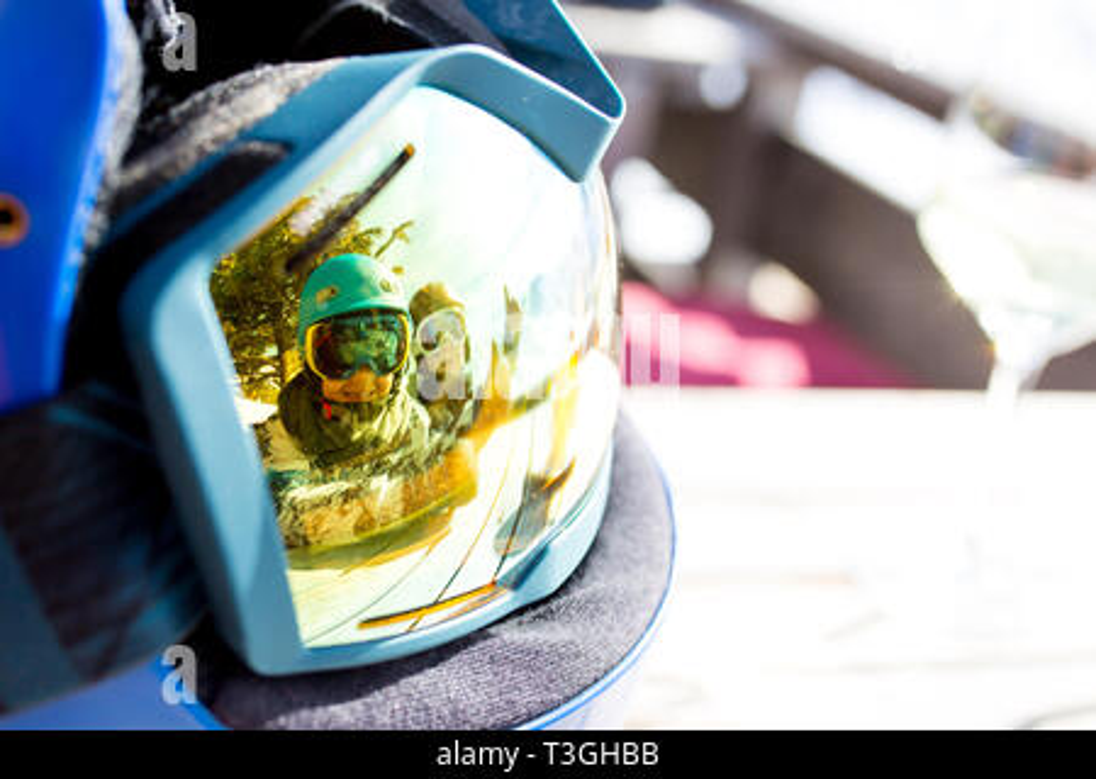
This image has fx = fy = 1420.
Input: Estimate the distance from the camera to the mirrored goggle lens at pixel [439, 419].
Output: roughly 10.0 inches
